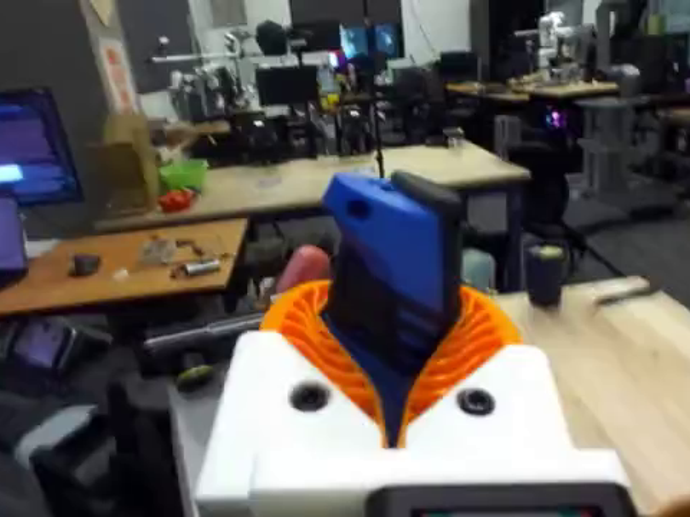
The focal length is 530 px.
> Out of the spot at (23, 351) and the spot at (660, 447), which one is the farther away?
the spot at (23, 351)
> Is it the spot at (604, 117) or the spot at (305, 20) that's farther from the camera?
the spot at (305, 20)
> Which is at less depth: the spot at (236, 45) or the spot at (512, 128)?
the spot at (512, 128)
> Report the depth value at the spot at (140, 303). (in feet)
4.9 feet
> Based on this photo, what's the distance between the spot at (140, 303) and the spot at (604, 117), in feet?
11.6 feet
